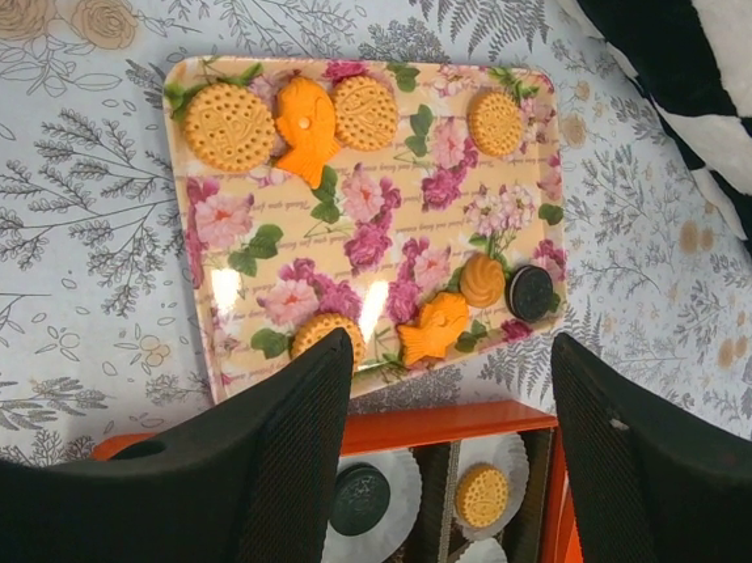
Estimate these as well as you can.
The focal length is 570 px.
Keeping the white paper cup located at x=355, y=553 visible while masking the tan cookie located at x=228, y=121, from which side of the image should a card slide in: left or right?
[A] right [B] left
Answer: [B]
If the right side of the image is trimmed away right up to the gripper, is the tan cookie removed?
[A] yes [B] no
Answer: [B]
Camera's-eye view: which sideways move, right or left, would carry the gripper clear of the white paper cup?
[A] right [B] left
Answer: [A]
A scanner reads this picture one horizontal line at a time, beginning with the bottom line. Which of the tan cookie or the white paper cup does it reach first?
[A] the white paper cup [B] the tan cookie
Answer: [A]
